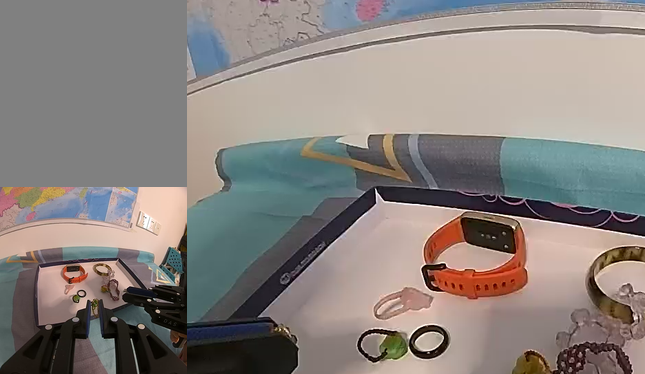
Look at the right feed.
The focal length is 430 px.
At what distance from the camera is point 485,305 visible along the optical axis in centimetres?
23.7

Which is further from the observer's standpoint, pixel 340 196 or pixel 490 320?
pixel 340 196

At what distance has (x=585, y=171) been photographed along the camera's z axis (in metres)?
0.307

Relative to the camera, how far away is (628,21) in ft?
0.855

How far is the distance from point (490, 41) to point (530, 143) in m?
0.091

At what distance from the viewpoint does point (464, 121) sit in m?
0.374

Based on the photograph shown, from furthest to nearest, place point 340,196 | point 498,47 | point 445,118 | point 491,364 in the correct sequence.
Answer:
point 340,196 > point 445,118 > point 498,47 > point 491,364

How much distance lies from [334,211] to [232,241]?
0.115 m

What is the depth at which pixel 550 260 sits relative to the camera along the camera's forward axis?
0.258 m

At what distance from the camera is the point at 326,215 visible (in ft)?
1.266

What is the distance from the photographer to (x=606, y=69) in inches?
11.26

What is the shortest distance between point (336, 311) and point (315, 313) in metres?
0.015

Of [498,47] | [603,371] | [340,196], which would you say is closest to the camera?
[603,371]

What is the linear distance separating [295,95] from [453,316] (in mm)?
347

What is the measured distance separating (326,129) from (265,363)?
37.0cm

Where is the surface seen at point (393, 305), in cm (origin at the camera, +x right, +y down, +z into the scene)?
(-1.4, 7.3, 25.6)

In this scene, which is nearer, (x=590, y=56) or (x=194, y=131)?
(x=590, y=56)

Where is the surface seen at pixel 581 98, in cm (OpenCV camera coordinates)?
(12.5, -7.4, 30.7)

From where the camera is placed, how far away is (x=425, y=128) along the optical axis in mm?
401

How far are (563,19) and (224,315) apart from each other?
336mm

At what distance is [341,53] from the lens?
416mm

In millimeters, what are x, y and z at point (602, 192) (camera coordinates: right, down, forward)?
(142, -1, 304)
